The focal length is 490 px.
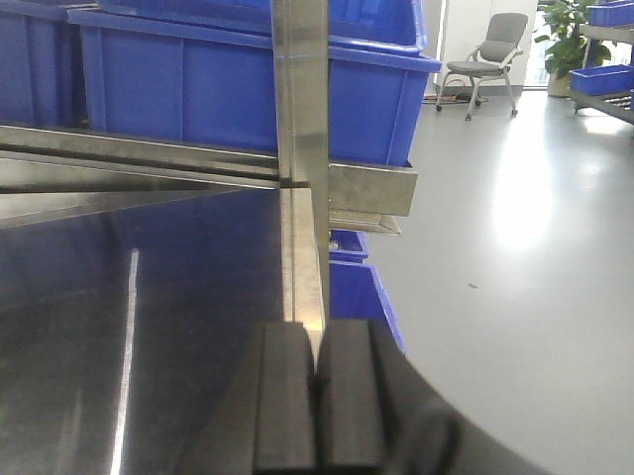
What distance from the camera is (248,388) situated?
0.299 feet

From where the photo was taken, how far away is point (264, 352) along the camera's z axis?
0.099 m

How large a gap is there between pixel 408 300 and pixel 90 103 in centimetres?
136.1

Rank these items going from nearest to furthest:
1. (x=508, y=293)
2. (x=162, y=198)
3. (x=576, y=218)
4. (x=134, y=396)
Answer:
(x=134, y=396) < (x=162, y=198) < (x=508, y=293) < (x=576, y=218)

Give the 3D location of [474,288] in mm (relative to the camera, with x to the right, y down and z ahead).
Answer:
(597, 257, 1851)

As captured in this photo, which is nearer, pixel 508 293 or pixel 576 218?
pixel 508 293

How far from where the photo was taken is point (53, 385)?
11.87 inches

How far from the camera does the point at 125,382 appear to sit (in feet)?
1.036

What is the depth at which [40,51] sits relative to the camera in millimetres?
645

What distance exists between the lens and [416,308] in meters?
1.719

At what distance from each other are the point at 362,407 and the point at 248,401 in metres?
0.020

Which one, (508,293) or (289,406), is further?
(508,293)

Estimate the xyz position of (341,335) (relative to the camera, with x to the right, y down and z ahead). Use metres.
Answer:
(0.005, 0.025, 0.105)

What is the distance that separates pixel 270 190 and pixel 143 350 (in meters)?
0.316

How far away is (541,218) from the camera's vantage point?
2447 mm

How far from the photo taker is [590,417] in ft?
4.033

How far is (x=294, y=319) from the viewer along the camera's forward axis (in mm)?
366

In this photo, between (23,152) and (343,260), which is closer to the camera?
(23,152)

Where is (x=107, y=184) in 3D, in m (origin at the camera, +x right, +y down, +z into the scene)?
(-0.271, -0.047, 0.637)

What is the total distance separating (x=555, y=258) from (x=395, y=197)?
1.635 metres

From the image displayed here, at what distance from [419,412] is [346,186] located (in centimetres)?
60.9

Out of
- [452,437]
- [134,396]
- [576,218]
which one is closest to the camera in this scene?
[452,437]

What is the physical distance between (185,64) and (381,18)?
42.8 cm
